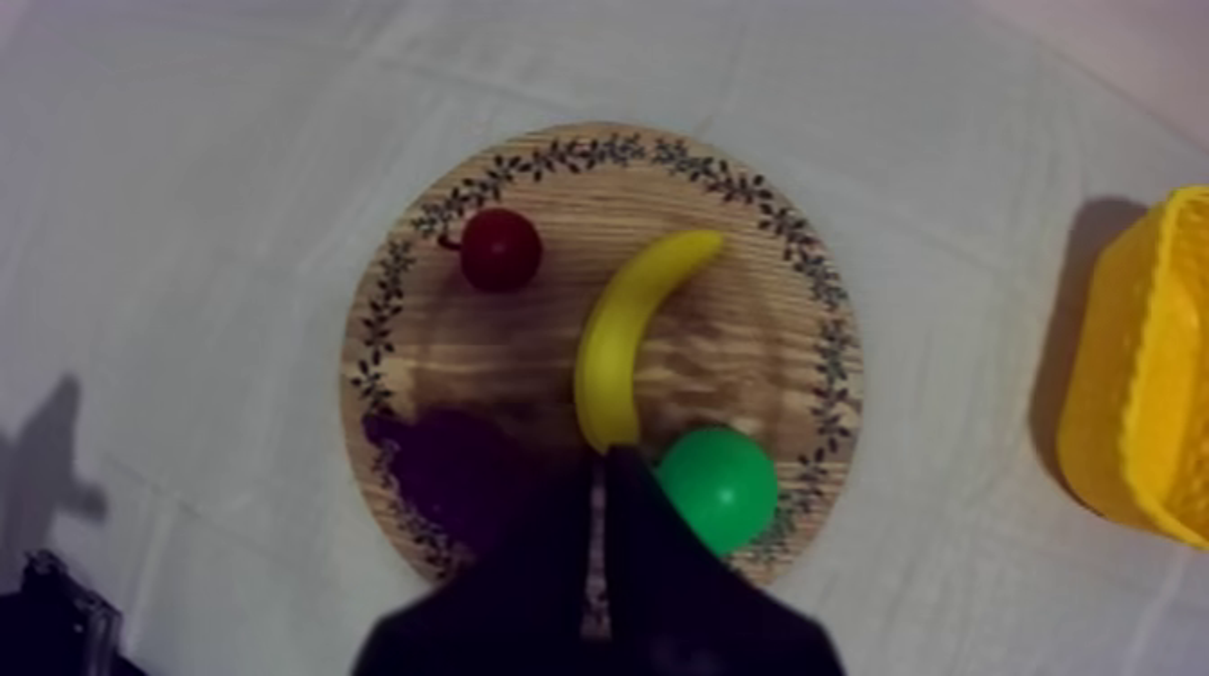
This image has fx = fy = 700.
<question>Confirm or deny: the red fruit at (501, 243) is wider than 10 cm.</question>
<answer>No</answer>
